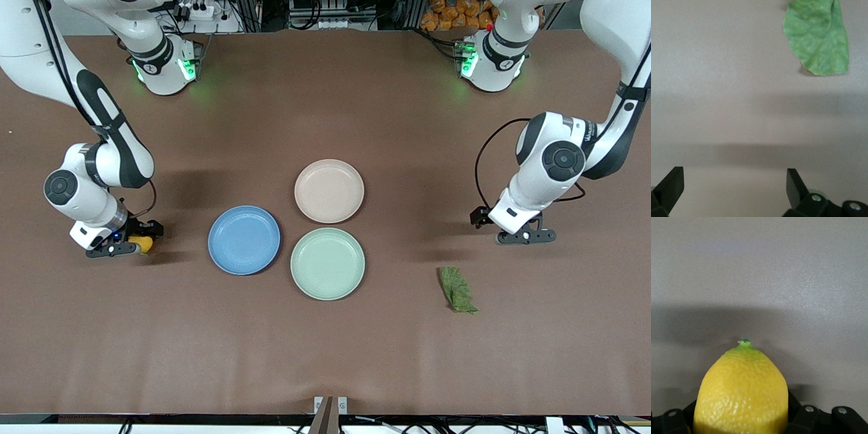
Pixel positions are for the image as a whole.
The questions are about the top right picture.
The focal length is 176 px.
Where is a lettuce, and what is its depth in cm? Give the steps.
Location: (817, 37)
Endpoints: (788, 40), (846, 33)
Size in the image = √((846 - 788)² + (40 - 33)²) = 58 px
Physical size ≈ 6.8 cm
Depth = focal length × physical size / size in the image = 176 × 6.8 / 58 = 20.6 cm
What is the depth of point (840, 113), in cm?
23.4
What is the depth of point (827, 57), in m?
0.217
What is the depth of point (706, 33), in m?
0.230
